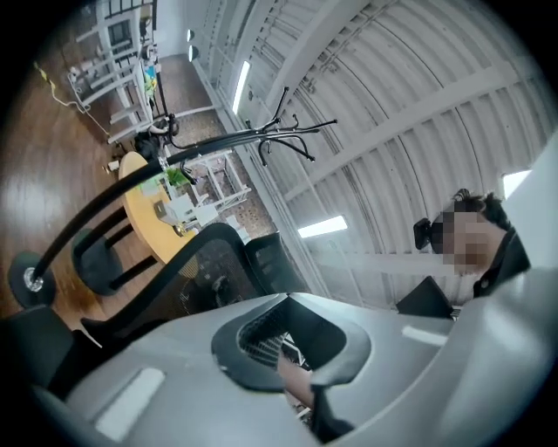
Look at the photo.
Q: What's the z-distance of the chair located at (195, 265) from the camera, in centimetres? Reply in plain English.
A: The z-distance from the camera to the chair located at (195, 265) is 29.0 cm.
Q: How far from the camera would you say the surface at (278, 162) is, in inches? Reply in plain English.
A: The z-distance from the camera to the surface at (278, 162) is 113.1 in.
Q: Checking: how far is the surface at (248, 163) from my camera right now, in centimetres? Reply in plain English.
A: From the viewpoint of this photo, the surface at (248, 163) is 311.8 cm away.
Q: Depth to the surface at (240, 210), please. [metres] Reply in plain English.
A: From where the picture was taken, the surface at (240, 210) is about 2.888 m away.
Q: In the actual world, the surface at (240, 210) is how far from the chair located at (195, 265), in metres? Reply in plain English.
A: Measured in 3D, the distance from the surface at (240, 210) to the chair located at (195, 265) is 2.736 m.
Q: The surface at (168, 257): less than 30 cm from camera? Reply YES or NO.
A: NO
